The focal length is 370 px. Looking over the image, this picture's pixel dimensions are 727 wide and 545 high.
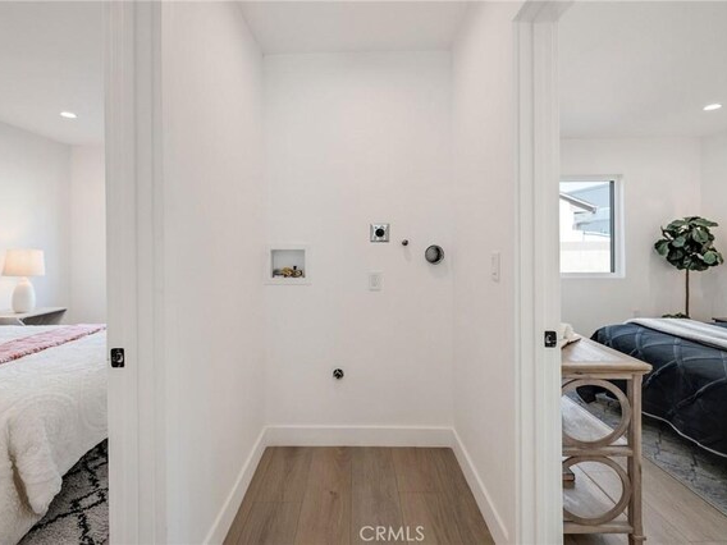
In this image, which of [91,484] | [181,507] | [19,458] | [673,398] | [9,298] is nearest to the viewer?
[181,507]

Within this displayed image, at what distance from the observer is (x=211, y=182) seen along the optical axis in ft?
5.06

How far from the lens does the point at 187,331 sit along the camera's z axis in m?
1.29

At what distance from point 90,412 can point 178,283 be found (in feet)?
4.14

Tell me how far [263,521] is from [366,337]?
112 cm

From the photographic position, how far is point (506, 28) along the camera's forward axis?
146cm

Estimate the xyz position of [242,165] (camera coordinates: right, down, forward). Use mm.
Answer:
(-638, -562, 1933)

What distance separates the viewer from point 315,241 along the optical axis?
2.40 m

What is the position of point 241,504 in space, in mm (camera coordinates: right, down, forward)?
(-600, 1136, 1799)

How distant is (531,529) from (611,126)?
4121 millimetres

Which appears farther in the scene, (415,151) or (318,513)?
(415,151)

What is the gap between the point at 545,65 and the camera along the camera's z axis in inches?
53.3

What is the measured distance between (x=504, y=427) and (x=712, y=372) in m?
1.62

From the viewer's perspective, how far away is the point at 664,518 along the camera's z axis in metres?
1.76

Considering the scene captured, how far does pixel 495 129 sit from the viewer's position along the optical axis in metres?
1.59

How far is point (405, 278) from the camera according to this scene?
2392 millimetres

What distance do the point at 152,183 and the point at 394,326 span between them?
166 centimetres

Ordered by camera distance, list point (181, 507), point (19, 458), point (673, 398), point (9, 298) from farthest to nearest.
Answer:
1. point (9, 298)
2. point (673, 398)
3. point (19, 458)
4. point (181, 507)

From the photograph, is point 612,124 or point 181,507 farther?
point 612,124

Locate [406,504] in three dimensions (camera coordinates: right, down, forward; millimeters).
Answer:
(207, 1135, 1818)

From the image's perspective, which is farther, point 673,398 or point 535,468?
point 673,398

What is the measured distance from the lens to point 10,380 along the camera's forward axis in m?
1.72

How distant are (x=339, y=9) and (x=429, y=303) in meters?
1.74
